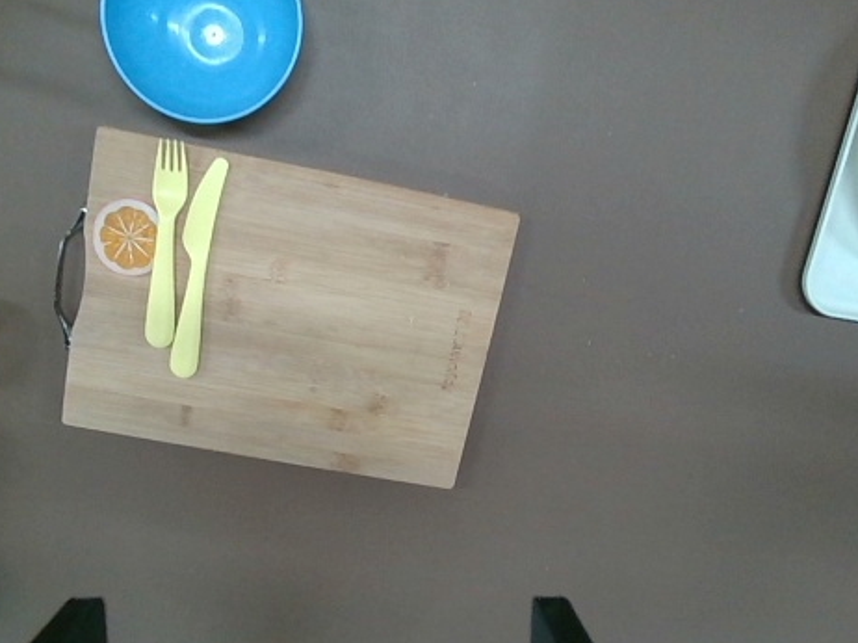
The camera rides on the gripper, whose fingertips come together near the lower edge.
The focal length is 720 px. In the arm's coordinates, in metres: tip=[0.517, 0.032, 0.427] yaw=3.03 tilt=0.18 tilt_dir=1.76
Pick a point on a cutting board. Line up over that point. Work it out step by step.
Cutting board: at (353, 296)
Where the gripper would land: (323, 282)
Error right in the picture ~ 0.024 m
Error up in the picture ~ -0.012 m
Picture right, in the arm's axes = (cos(yaw), sin(yaw)) = (cos(3.03), sin(3.03)) = (-0.994, 0.111)
Picture up, in the arm's axes = (-sin(yaw), cos(yaw)) = (-0.111, -0.994)
Move = error right * picture right + error up * picture up = 0.024 * (-0.994, 0.111) + (-0.012) * (-0.111, -0.994) = (-0.023, 0.015) m
New position = tip + move = (0.517, 0.032) + (-0.023, 0.015) = (0.494, 0.047) m
Length of the move = sqrt((-0.023)**2 + 0.015**2) = 0.027 m
Already lined up (within 0.02 m)? 0.027 >= 0.02, so no
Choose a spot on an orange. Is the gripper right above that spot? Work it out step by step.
Orange: at (127, 222)
Where the gripper would land: (323, 282)
Error right in the picture ~ -0.149 m
Error up in the picture ~ 0.053 m
Picture right, in the arm's axes = (cos(yaw), sin(yaw)) = (cos(3.03), sin(3.03)) = (-0.994, 0.111)
Picture up, in the arm's axes = (-sin(yaw), cos(yaw)) = (-0.111, -0.994)
Move = error right * picture right + error up * picture up = -0.149 * (-0.994, 0.111) + 0.053 * (-0.111, -0.994) = (0.142, -0.069) m
New position = tip + move = (0.517, 0.032) + (0.142, -0.069) = (0.659, -0.037) m
Length of the move = sqrt(0.142**2 + (-0.069)**2) = 0.158 m
Lined up (within 0.02 m)? 0.158 >= 0.02, so no
